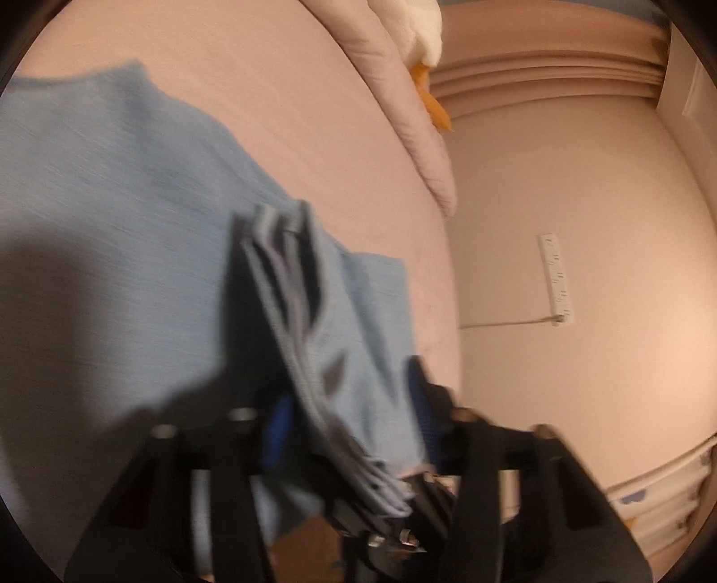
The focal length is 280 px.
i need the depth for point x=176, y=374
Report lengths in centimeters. 9.9
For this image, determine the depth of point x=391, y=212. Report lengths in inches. 16.7
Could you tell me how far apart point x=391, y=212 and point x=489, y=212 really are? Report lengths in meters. 1.016
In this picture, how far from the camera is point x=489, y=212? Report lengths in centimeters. 121.1
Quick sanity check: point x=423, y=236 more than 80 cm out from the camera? No.
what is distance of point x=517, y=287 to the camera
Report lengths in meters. 1.119
